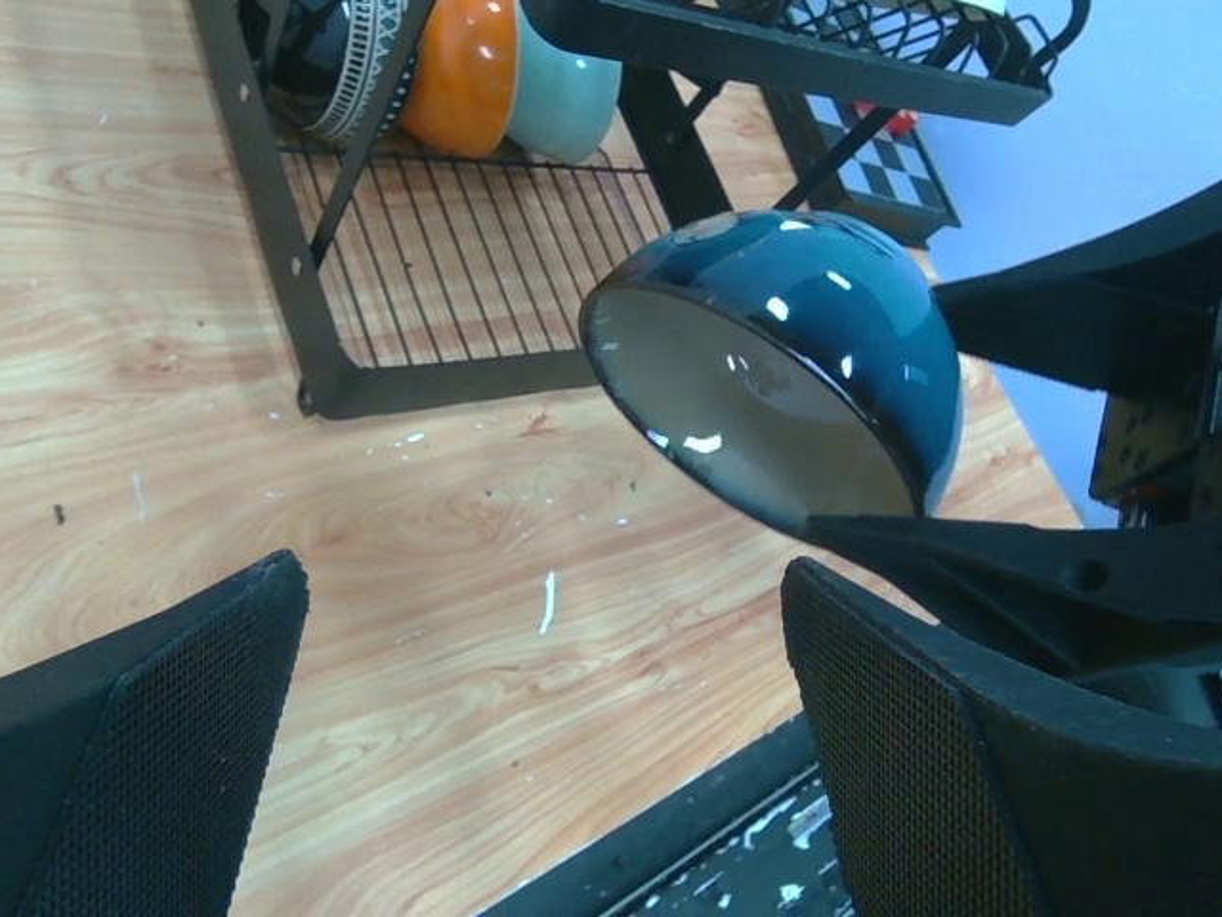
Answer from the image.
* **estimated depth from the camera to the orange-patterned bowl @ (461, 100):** 42.4cm
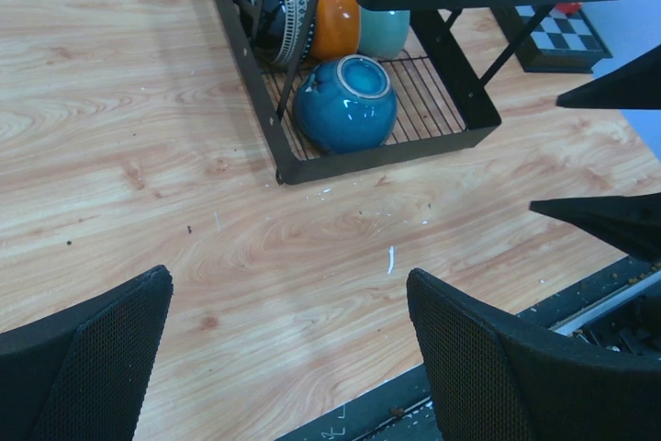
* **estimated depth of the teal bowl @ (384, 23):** 46.7cm
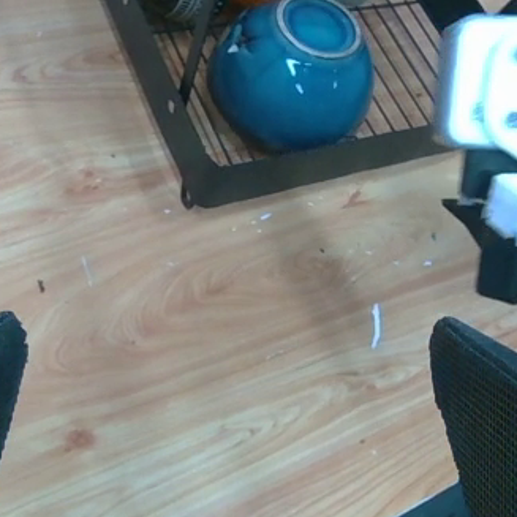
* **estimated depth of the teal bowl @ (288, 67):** 44.0cm
